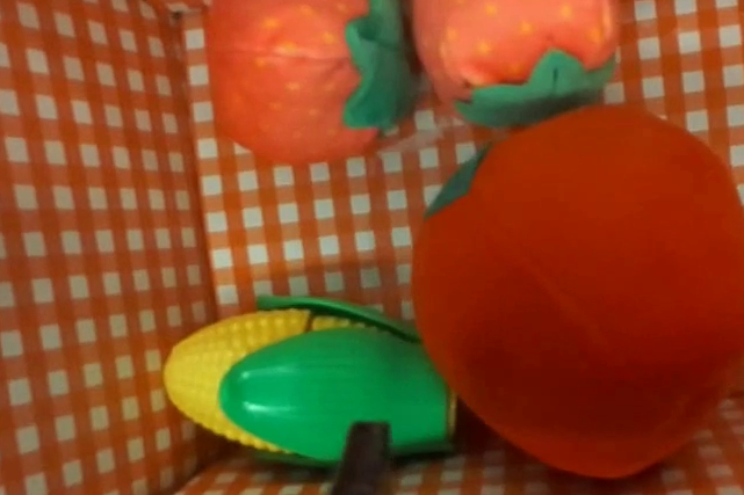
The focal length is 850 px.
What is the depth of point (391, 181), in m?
0.243
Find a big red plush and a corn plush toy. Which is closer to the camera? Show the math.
Big red plush: pixel (586, 293), depth ≈ 17.2 cm
Corn plush toy: pixel (332, 387), depth ≈ 20.9 cm
Comparison: 17.2 < 20.9
Closer to the camera: big red plush
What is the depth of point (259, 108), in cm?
20.3
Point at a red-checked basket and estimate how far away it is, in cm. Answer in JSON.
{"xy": [53, 213], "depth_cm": 19.5}
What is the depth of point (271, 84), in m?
0.198
